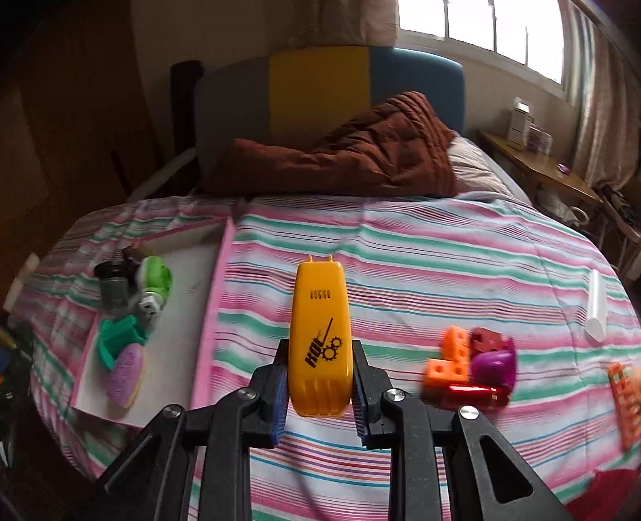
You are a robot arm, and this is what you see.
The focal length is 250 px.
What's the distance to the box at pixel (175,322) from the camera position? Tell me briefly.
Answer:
The estimated depth of the box at pixel (175,322) from the camera is 25.1 cm.
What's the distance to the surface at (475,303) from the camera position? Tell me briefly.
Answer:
The estimated depth of the surface at (475,303) from the camera is 25.9 cm.
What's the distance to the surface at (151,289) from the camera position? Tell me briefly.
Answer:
The estimated depth of the surface at (151,289) from the camera is 24.1 cm.
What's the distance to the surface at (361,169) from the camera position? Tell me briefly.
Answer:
The estimated depth of the surface at (361,169) from the camera is 40.7 cm.
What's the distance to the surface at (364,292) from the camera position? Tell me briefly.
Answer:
The estimated depth of the surface at (364,292) from the camera is 28.1 cm.
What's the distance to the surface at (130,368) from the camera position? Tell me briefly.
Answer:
The estimated depth of the surface at (130,368) from the camera is 18.1 cm.
